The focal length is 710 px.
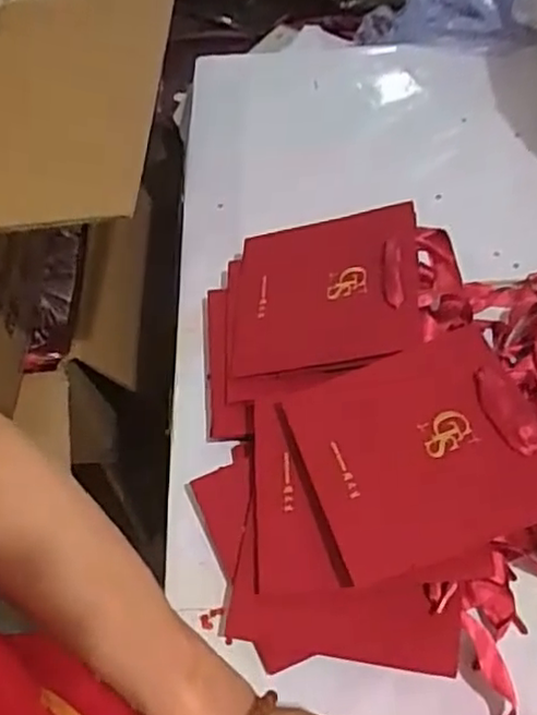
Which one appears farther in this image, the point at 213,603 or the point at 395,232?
the point at 395,232

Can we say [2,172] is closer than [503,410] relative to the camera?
No

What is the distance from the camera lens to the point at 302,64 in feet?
2.74

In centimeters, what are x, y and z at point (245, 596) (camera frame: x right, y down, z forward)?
(-1.5, 15.4, 44.0)

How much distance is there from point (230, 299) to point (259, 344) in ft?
0.20

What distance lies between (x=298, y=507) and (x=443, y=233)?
0.803 ft

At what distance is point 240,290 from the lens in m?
0.58

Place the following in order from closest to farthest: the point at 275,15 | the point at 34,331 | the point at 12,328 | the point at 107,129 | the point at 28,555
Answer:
the point at 28,555 → the point at 107,129 → the point at 12,328 → the point at 34,331 → the point at 275,15

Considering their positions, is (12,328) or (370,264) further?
(12,328)

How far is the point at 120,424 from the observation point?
0.83m

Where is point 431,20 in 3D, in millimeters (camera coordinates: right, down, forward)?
(174, -357, 817)

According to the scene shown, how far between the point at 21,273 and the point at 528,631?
60.9 centimetres

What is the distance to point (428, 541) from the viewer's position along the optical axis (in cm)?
40.3

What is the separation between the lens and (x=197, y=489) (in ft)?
1.59

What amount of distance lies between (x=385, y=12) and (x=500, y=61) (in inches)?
7.08

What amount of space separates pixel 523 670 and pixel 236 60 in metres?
0.69

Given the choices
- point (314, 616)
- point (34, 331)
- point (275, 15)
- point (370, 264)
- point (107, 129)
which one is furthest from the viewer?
point (275, 15)

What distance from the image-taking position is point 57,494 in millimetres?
326

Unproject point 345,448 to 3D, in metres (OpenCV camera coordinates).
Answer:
(0.049, 0.059, 0.452)

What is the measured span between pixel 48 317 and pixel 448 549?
0.60 m

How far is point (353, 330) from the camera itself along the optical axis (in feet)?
1.68

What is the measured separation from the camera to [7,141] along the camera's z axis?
69.2 centimetres

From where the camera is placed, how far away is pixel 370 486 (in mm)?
431
